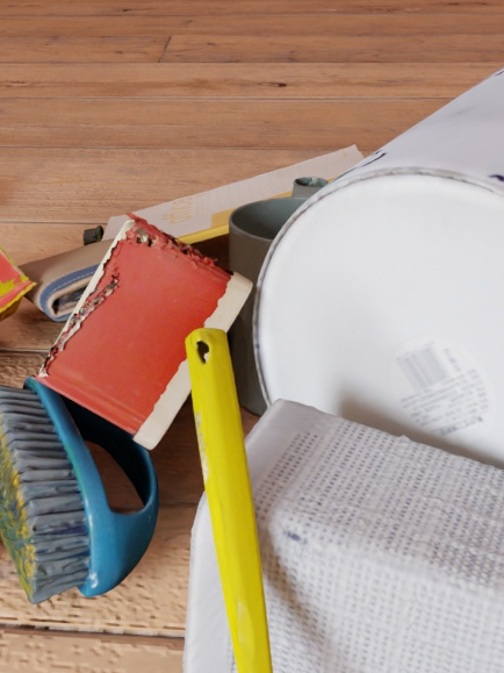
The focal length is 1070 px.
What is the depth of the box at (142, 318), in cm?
51.8
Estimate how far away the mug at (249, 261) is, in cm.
60.0
